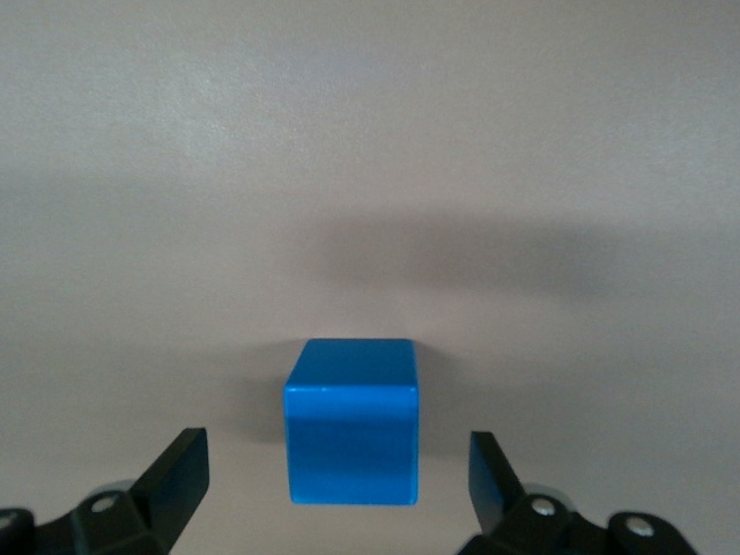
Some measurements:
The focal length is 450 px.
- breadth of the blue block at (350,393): 0.046 m.
